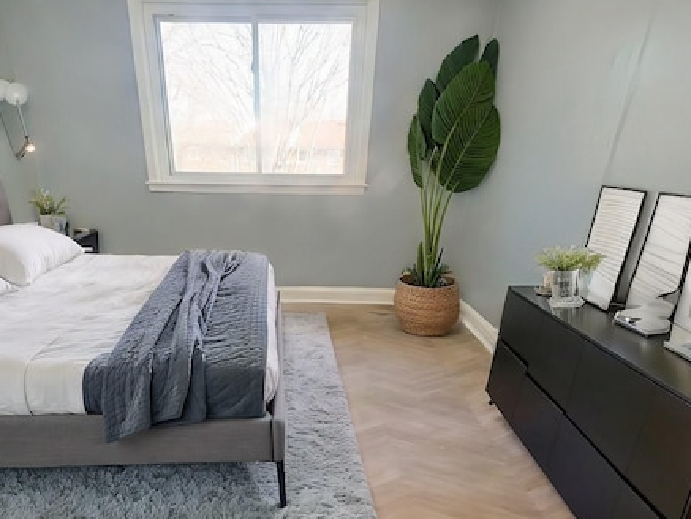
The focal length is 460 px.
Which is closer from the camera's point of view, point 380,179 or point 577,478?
point 577,478

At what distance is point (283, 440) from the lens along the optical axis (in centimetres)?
166

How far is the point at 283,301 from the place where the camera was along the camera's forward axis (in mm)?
3810

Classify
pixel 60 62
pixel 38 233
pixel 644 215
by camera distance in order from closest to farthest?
pixel 644 215 → pixel 38 233 → pixel 60 62

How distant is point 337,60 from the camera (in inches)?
137

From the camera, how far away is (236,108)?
347 centimetres

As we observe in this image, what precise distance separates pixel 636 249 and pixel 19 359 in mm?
2447

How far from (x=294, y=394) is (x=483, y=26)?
2.81 metres

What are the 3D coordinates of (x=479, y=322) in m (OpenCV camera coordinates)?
(0.93, 0.45, 3.37)

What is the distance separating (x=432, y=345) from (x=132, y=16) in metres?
3.06

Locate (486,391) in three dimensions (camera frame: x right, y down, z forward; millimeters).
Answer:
(757, 731, 2600)

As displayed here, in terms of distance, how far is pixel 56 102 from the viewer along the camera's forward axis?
3240mm

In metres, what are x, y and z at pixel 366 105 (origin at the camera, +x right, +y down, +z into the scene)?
(0.13, -1.12, 3.49)

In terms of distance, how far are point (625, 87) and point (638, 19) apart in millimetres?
260

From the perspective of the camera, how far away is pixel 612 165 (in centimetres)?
221

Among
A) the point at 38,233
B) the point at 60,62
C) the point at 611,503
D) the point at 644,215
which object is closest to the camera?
the point at 611,503

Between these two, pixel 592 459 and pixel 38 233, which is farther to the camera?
pixel 38 233

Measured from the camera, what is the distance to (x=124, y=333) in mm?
1799

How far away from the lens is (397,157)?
3.61 metres

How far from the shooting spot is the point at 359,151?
141 inches

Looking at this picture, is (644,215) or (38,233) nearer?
(644,215)

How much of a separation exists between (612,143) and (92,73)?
10.7 feet

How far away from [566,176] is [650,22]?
0.72 metres
